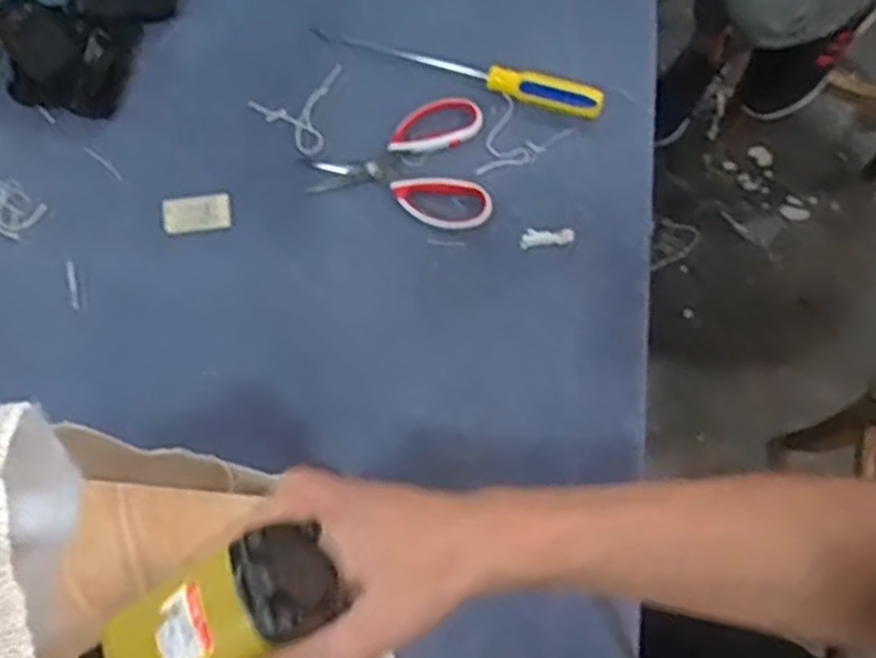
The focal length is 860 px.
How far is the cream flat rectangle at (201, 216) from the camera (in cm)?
82.1
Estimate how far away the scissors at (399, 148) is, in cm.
82.2
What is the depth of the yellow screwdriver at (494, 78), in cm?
85.7
